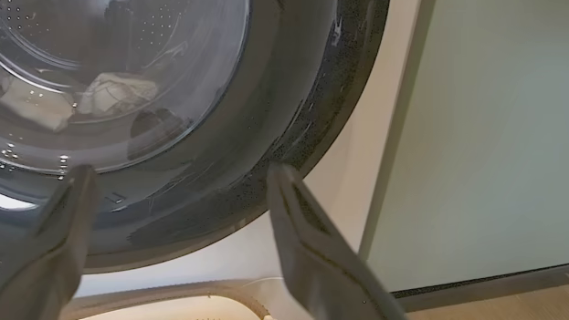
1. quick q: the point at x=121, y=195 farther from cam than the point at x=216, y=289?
No
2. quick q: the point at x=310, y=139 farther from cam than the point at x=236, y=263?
No
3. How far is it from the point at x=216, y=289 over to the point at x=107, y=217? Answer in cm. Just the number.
18.8
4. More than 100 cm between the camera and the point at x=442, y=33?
No
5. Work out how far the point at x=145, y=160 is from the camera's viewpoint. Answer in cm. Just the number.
40.1
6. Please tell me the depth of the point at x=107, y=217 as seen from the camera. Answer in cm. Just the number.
39.4
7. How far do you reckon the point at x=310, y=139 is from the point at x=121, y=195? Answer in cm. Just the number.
17.9
